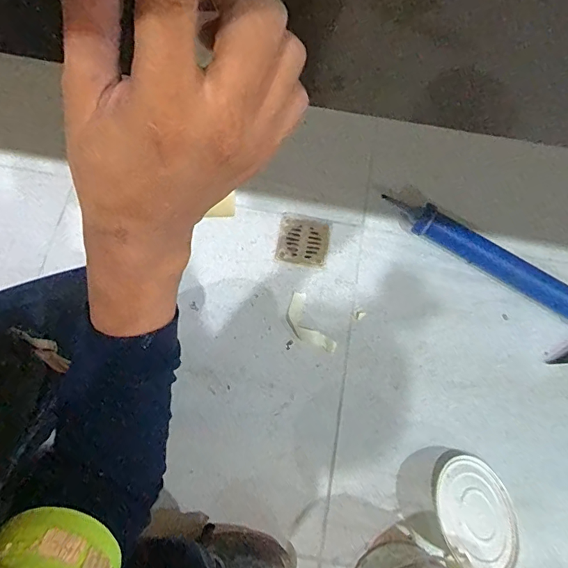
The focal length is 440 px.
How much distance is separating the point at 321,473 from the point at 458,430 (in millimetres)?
250

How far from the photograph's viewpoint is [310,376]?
795 mm

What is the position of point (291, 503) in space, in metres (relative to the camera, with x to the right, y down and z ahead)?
(0.012, 0.361, 0.723)

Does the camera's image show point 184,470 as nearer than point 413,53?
No

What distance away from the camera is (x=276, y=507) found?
2.365 ft

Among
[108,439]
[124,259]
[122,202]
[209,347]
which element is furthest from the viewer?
[209,347]

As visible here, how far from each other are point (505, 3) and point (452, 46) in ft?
0.097

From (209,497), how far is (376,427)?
0.990ft

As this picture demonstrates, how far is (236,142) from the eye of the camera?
18.8 centimetres

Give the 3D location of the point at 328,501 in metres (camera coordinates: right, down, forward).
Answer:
(0.073, 0.359, 0.725)

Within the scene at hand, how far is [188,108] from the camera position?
169 mm

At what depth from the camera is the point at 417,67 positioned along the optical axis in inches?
9.63

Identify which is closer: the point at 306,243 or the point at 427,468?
the point at 427,468

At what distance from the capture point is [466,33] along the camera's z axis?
0.235 metres

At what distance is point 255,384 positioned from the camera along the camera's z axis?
2.598 ft

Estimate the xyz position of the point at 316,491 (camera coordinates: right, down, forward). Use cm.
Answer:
(5.4, 34.5, 72.9)

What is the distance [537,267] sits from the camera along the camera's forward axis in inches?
33.22

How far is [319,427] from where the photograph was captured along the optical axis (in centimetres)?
76.8

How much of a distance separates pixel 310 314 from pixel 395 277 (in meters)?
0.187

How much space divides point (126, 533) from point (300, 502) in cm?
45.3

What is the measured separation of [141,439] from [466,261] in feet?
2.326

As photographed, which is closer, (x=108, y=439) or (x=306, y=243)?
(x=108, y=439)

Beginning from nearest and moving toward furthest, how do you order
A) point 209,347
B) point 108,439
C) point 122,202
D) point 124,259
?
point 122,202 < point 124,259 < point 108,439 < point 209,347
